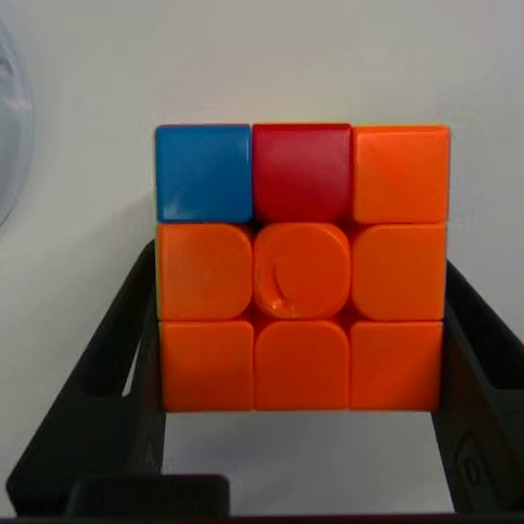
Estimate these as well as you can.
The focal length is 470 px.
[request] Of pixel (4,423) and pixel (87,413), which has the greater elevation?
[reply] Pixel (87,413).
